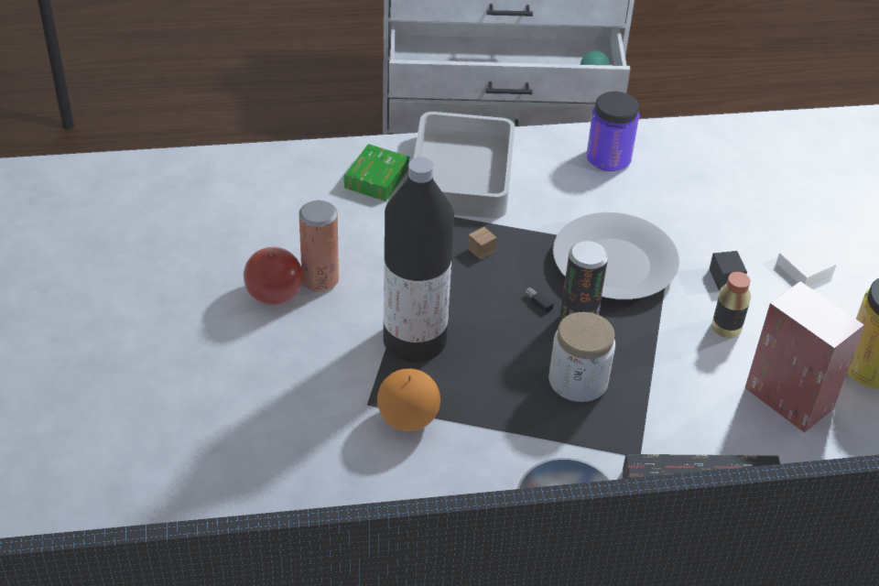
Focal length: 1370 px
Could you check which is nearer to the camera, the plate at column 629, row 253 or the jar at column 581, row 356?
Answer:
The jar.
Could you check which is nearer to the camera, the point at column 754, row 129 or the bottle at column 417, row 266?
Answer:
The bottle at column 417, row 266.
Could you check which is nearer to the camera, the point at column 76, row 561 or the point at column 259, row 286?
Answer:
The point at column 76, row 561.
If I drew a straight line from the can at column 584, row 278 to the point at column 754, row 129, how long would it be in cm? No need to be exact. Say it as you would aloud.
Answer:
Fifty-nine centimetres.
